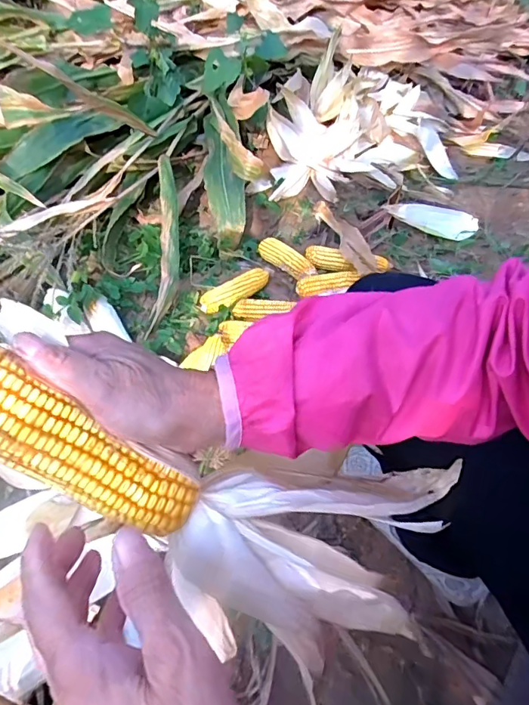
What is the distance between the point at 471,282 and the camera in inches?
12.13

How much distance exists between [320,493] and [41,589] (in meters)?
0.170

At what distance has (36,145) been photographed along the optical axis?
1078mm

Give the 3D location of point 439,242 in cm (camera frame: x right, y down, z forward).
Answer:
(40.4, -25.8, 105.0)

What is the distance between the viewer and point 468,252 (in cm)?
103.3

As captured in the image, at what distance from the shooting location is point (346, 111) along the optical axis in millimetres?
1095

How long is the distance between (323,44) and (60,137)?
2.504 feet

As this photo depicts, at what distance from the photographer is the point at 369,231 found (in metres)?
1.067

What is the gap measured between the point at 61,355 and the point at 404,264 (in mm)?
906

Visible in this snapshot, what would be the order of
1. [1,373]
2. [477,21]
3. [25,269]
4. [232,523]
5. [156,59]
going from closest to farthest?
[1,373] < [232,523] < [25,269] < [156,59] < [477,21]

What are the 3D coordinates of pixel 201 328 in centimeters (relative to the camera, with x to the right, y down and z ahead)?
(-12.7, -5.4, 95.4)

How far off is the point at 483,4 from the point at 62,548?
2.117 metres

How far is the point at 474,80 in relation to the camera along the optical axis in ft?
4.516

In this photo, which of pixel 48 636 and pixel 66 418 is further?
pixel 66 418

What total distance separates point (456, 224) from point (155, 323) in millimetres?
720

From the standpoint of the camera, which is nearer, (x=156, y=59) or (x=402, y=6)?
(x=156, y=59)

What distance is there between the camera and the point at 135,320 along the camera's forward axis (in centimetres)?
93.3

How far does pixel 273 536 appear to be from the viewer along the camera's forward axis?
1.029 ft

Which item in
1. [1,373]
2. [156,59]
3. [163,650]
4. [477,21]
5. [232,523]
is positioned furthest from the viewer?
[477,21]

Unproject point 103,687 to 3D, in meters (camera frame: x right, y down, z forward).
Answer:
(-0.062, 0.127, 0.198)

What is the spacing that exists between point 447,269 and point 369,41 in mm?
746

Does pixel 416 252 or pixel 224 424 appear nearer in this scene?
pixel 224 424

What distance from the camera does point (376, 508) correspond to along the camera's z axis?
0.334m
